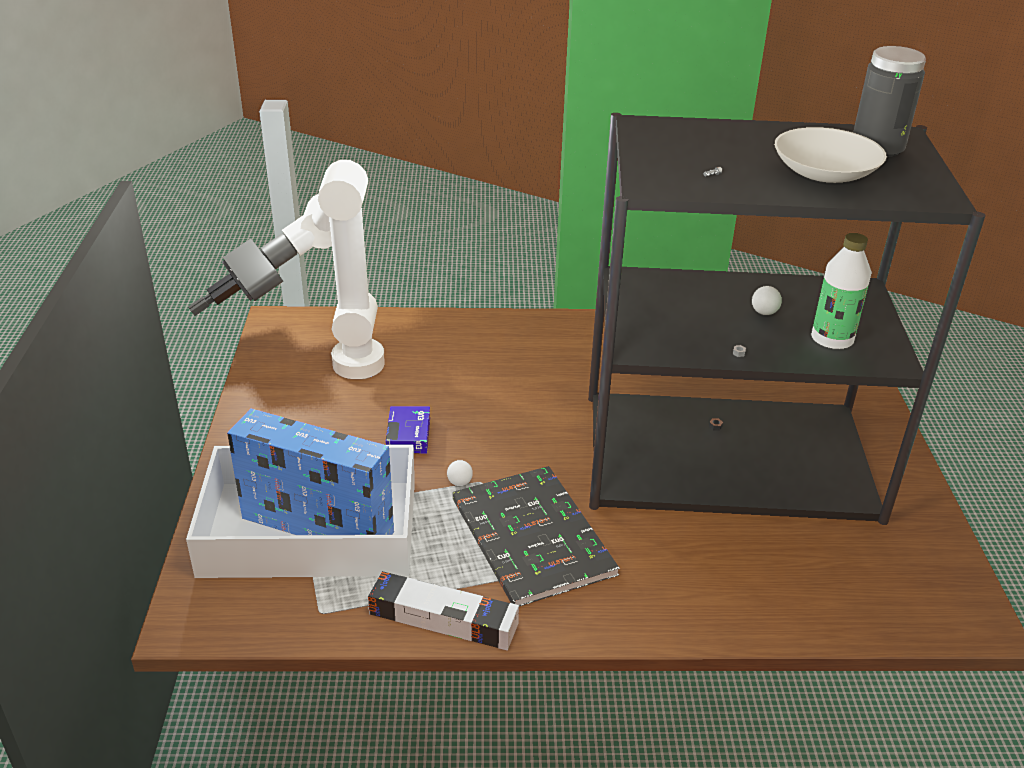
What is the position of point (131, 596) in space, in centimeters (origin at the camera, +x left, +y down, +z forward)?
(69.5, 38.8, 193.9)

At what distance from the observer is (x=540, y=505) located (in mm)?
1605

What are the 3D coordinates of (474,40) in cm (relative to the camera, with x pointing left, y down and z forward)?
(13.7, -125.5, 388.0)

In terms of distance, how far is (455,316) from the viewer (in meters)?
2.06

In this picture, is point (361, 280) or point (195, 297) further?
point (195, 297)

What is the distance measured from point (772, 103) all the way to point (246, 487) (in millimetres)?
2506

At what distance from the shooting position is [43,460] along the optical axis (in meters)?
1.55

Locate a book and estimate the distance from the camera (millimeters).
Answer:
[534,536], 1551 millimeters

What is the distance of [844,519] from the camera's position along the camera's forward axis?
1619mm

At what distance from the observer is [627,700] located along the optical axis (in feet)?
7.26

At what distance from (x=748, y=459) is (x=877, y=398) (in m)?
0.33

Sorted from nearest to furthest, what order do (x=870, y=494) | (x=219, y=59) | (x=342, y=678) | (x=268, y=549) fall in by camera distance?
(x=268, y=549) → (x=870, y=494) → (x=342, y=678) → (x=219, y=59)

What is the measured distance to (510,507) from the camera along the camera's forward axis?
1.60 m

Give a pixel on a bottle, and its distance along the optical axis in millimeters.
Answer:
(843,294), 1465 millimeters

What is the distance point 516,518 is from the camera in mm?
1581

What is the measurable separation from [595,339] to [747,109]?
1.06m

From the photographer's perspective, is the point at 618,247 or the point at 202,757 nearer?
the point at 618,247

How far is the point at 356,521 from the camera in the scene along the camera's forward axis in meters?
1.49

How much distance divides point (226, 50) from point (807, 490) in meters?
3.60
